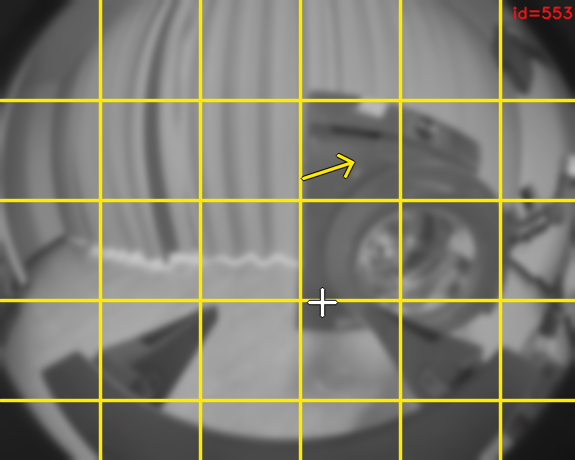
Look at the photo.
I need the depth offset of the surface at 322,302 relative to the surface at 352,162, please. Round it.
The surface at 322,302 sits 18 cm further back.
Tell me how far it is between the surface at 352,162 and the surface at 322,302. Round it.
Approximately 45 cm.
